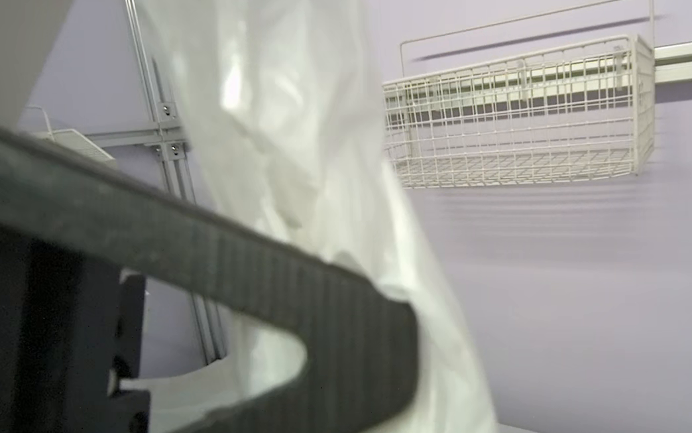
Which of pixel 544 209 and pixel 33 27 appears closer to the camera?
pixel 33 27

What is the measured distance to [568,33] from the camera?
402mm

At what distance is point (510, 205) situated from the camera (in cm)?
48.7

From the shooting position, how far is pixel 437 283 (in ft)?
0.199

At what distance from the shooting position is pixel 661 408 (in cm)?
42.0

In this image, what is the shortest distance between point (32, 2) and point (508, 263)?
482 millimetres

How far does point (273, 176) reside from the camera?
6.5cm

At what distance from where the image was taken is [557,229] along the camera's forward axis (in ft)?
1.499

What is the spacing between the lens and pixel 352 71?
6.7 centimetres

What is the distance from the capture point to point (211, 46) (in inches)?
2.58

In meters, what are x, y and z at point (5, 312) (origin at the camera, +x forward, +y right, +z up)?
(0.074, -0.047, -0.013)

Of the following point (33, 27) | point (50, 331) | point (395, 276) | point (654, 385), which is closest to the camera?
point (395, 276)

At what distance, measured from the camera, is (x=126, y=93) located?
80.1 cm

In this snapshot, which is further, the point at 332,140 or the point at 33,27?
the point at 33,27

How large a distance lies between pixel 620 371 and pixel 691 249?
151mm

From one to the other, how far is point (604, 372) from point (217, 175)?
52.2 centimetres

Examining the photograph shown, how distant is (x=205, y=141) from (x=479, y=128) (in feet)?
1.476

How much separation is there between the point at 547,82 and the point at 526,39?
0.051 meters

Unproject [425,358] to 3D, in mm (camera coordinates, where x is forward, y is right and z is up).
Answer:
(60, 11, -18)

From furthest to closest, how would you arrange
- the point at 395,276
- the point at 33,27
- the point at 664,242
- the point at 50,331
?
the point at 664,242 > the point at 33,27 > the point at 50,331 > the point at 395,276

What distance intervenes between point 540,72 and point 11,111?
0.413m

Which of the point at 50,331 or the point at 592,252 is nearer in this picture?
the point at 50,331

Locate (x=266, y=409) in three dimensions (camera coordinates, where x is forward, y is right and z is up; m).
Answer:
(0.059, -0.009, -0.023)
